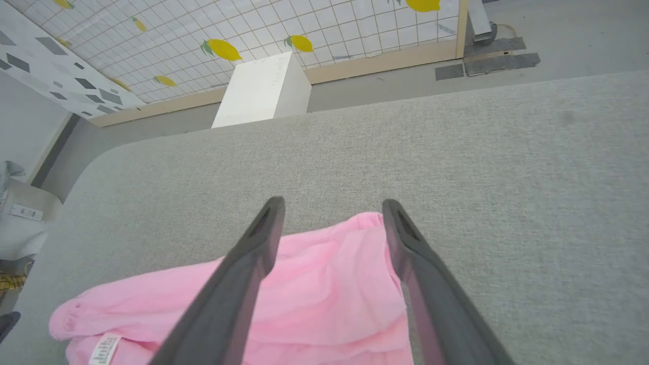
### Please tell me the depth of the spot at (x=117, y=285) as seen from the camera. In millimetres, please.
227 mm

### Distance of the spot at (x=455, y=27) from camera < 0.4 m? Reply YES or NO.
NO

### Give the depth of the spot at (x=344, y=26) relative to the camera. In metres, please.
0.654 m

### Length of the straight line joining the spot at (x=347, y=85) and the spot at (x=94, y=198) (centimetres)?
68.9 cm

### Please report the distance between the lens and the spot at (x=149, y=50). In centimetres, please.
81.4 cm

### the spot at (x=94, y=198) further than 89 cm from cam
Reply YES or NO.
NO

